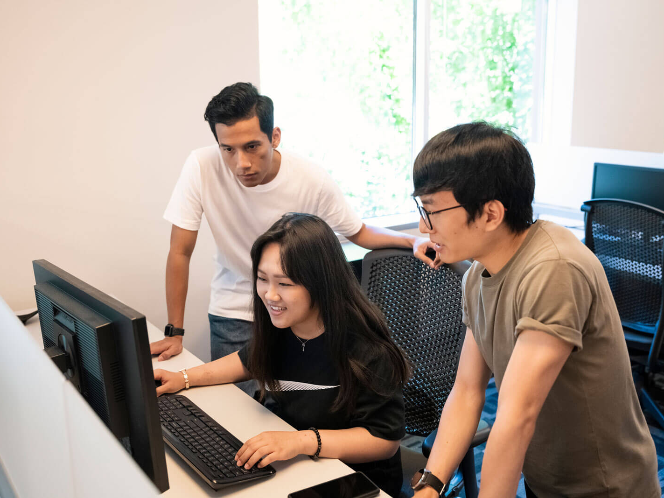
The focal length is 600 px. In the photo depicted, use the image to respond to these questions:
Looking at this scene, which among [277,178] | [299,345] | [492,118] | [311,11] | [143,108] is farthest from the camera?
[492,118]

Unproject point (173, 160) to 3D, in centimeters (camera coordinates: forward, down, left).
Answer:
(256, -37, 67)

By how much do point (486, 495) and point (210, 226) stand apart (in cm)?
135

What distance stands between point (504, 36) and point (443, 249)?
10.9ft

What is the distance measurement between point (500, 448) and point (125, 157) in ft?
6.45

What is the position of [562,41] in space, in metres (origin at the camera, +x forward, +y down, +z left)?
(4.15, -1.44, -1.60)

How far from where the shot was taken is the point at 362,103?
11.4ft

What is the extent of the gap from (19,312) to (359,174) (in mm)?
2003

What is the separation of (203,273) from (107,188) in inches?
21.6

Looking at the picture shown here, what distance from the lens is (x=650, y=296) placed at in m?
2.47

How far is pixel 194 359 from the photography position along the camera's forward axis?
1840 mm

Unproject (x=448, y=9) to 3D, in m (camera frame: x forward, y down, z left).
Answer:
(3.66, -1.46, -0.71)

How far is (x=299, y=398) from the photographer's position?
4.81ft

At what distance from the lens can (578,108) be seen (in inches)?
165

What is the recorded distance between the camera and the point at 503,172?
1.00 meters

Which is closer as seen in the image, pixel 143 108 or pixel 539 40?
pixel 143 108

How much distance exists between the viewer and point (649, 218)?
2383mm

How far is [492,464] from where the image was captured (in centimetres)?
100

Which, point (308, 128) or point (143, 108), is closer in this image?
point (143, 108)

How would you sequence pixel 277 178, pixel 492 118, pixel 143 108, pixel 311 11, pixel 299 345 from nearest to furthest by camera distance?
pixel 299 345 < pixel 277 178 < pixel 143 108 < pixel 311 11 < pixel 492 118

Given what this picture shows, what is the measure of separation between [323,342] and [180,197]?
848 millimetres

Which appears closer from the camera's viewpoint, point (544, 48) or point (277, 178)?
point (277, 178)

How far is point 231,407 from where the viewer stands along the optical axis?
1.52 meters
